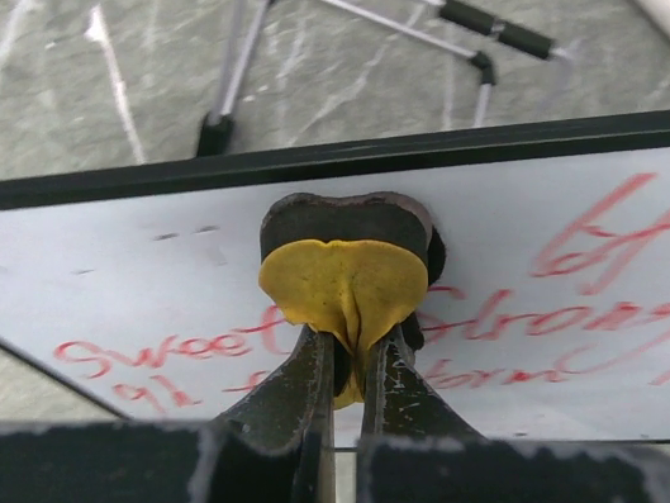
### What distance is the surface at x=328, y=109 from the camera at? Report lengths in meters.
Approximately 0.342 m.

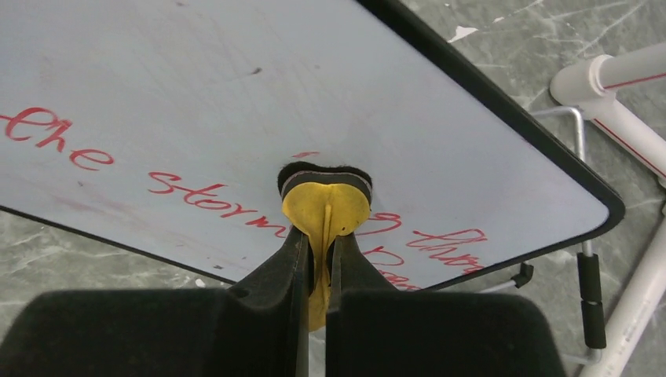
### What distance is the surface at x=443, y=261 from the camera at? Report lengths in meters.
Approximately 0.184 m.

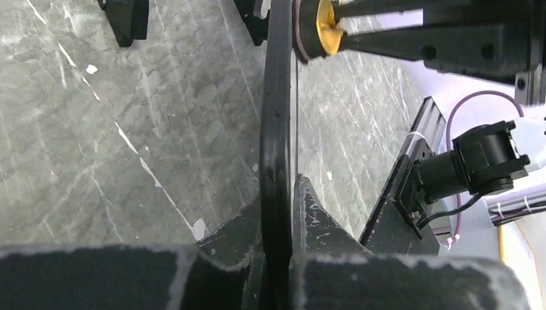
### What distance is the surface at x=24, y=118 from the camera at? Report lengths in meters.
Approximately 0.213 m.

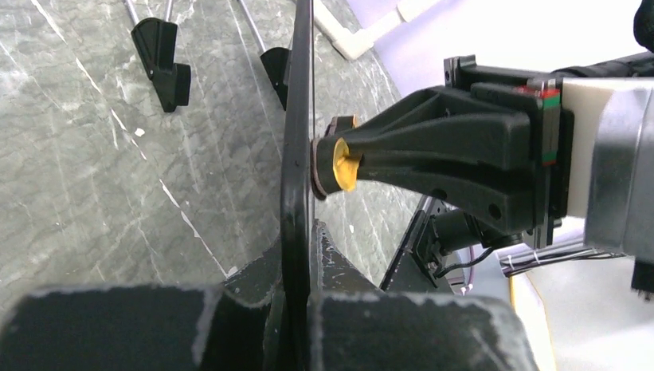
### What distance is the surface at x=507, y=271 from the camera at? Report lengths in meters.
Approximately 0.810 m.

